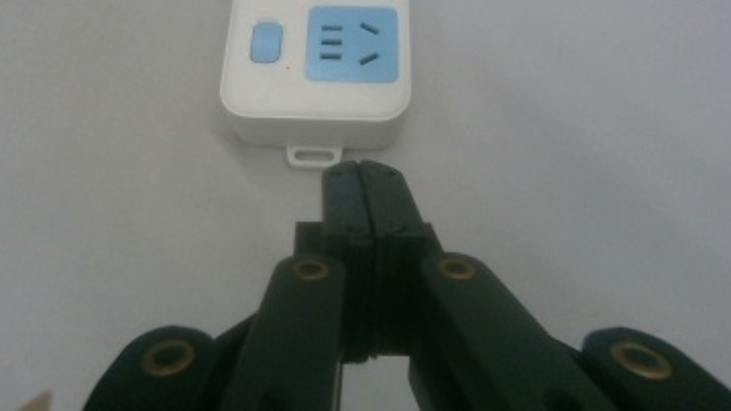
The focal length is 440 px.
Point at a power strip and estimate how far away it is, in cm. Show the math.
Pixel: (314, 78)
Edges: (227, 44), (408, 44)
Span in the image = 408 - 227 = 181 px
Real span ~ 6.9 cm
Distance from the camera = focal length * real span / span in the image = 440 * 6.9 / 181 = 16.8 cm
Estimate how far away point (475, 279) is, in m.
0.07
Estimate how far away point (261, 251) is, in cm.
17.0
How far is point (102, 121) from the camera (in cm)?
19.1
